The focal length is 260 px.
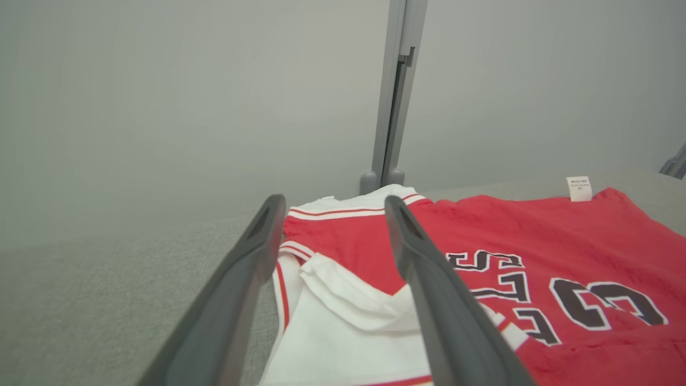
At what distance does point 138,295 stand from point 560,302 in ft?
1.050

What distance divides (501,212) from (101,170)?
2.100 feet

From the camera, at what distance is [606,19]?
1.721 feet

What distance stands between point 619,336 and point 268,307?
0.805 feet

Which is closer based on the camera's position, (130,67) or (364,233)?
(364,233)

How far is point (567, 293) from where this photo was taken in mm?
193

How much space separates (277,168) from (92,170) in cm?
33.1

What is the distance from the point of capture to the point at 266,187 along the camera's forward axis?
0.563m

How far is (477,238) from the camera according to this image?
252 millimetres

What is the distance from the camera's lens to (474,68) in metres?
0.528

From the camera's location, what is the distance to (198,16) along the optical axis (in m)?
0.379

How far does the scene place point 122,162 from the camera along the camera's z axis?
0.464 metres

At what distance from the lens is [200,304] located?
63 millimetres

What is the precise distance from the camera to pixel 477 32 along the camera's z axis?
49.0 centimetres

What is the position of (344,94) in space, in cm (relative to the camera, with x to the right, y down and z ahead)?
(0.3, -17.5, 49.6)

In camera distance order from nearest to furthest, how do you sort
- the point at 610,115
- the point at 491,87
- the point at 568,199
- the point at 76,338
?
the point at 76,338, the point at 568,199, the point at 491,87, the point at 610,115

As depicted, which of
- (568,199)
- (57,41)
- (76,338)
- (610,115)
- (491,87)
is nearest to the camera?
(76,338)

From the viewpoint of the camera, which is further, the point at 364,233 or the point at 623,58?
the point at 623,58

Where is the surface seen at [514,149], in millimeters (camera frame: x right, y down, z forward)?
(446, -97, 671)

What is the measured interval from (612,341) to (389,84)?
1.538 ft

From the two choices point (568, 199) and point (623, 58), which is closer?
point (568, 199)

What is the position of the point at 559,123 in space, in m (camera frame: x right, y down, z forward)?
(0.555, -0.163, 0.654)

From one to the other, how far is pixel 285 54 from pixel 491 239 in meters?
0.407
